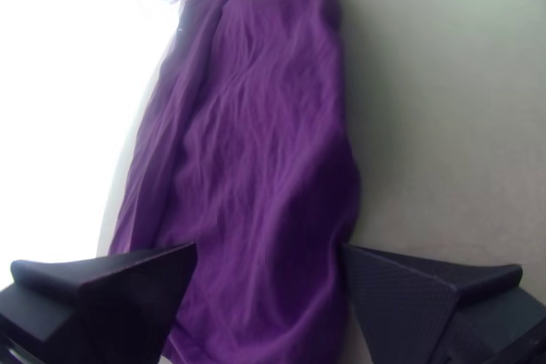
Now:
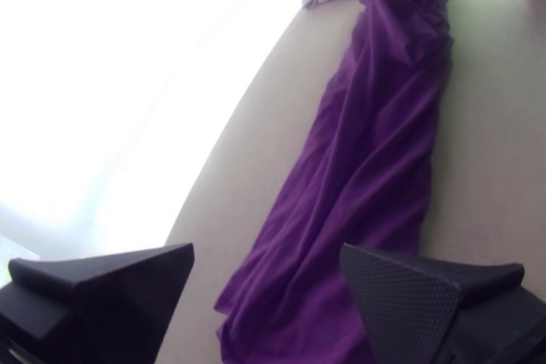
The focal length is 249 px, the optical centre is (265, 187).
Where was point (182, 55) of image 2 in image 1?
[74, 98]
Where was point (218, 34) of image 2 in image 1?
[104, 68]
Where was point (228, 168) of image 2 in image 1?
[116, 193]
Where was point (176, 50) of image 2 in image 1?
[68, 95]
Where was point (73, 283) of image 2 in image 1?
on the gripper
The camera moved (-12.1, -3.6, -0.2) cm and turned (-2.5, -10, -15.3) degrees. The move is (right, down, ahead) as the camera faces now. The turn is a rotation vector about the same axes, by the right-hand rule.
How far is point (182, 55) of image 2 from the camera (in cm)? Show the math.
In image 1: (74, 98)
Lens distortion: too large to triangulate
Depth ≈ 53.7 cm
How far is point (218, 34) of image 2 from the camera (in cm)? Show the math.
In image 1: (104, 68)
Lens distortion: too large to triangulate
Depth ≈ 57.9 cm
